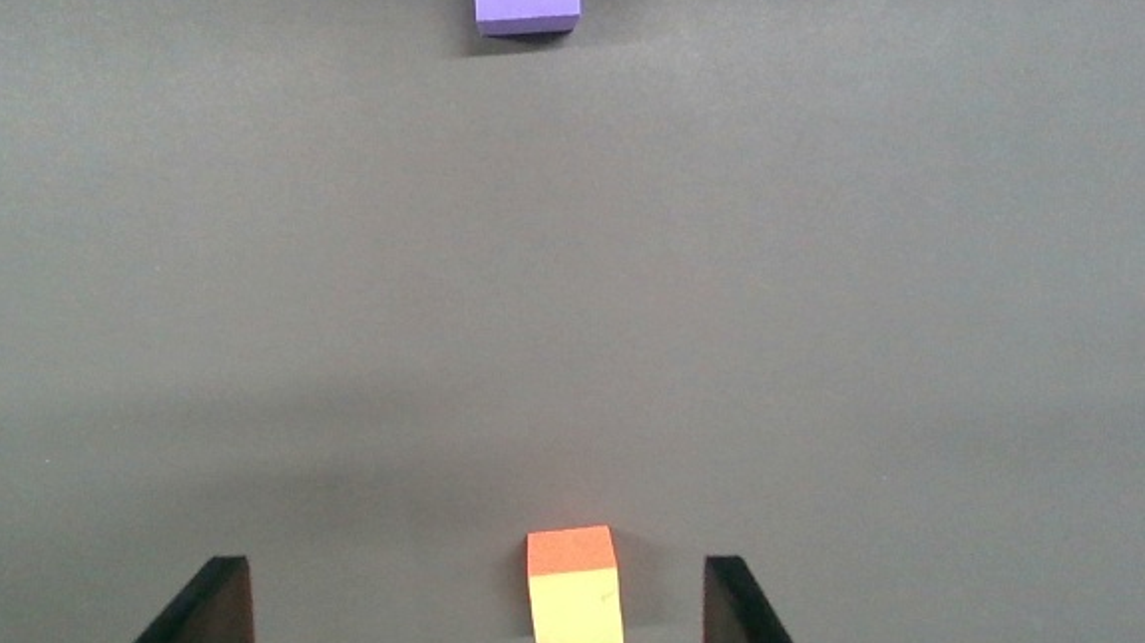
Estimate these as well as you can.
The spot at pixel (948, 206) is 0.000 metres above the table.
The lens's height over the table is 0.524 metres.
